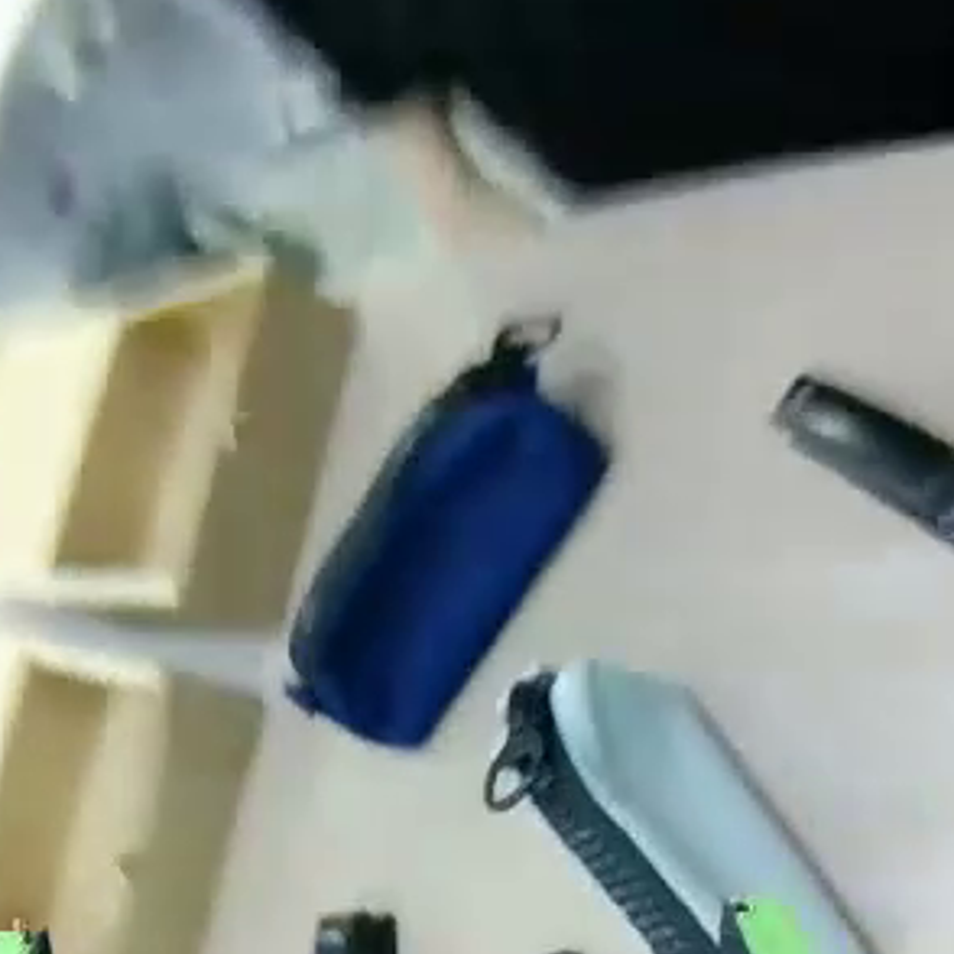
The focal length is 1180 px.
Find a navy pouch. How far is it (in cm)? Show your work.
Pixel: (491, 475)
Edge pixels: (327, 715), (543, 399)
Size in the image = sqrt((543 - 327)**2 + (715 - 399)**2) = 383 px
Physical size ~ 20.4 cm
Depth = focal length * physical size / size in the image = 1180 * 20.4 / 383 = 62.9 cm
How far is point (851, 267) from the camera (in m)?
0.53
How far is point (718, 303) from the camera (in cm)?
59.1
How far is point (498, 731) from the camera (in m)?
0.63
